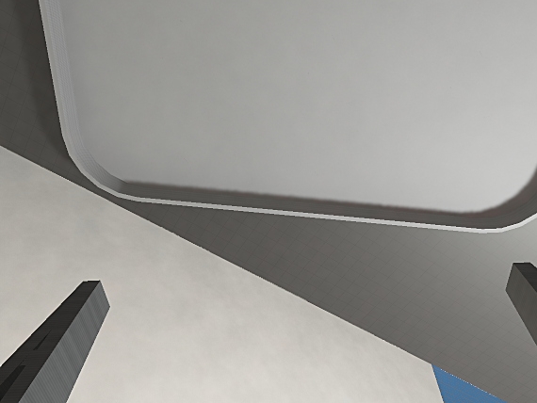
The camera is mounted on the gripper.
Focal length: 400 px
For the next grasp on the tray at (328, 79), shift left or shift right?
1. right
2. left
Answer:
1. right
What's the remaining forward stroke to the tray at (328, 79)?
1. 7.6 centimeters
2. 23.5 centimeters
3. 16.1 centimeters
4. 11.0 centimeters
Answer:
3. 16.1 centimeters
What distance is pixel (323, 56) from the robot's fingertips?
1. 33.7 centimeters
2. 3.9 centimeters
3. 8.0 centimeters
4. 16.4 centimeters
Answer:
4. 16.4 centimeters
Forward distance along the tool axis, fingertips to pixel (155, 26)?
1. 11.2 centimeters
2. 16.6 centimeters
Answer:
2. 16.6 centimeters
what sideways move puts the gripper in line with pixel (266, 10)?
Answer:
1.8 centimeters left
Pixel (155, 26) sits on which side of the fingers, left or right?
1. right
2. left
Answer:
2. left
